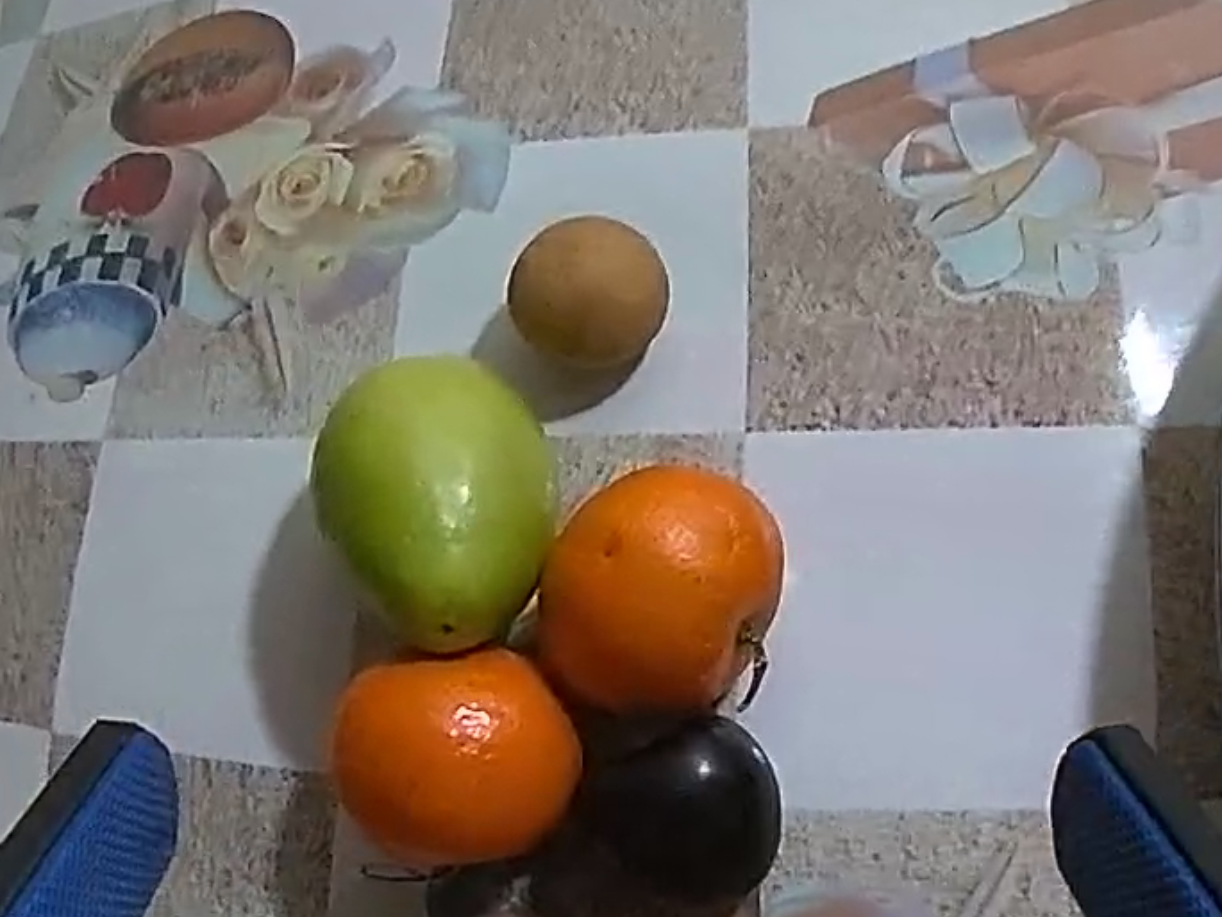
Question: Would a leftward swipe starting at the dark plum, as seen by the camera, head toward the green fruit near (x=438, y=499)?
[A] no
[B] yes
Answer: B

Question: If the photo were cut along a vertical line running between the dark plum and the green fruit near (x=438, y=499), which piece would hold the green fruit near (x=438, y=499), the right or left one?
[A] left
[B] right
Answer: A

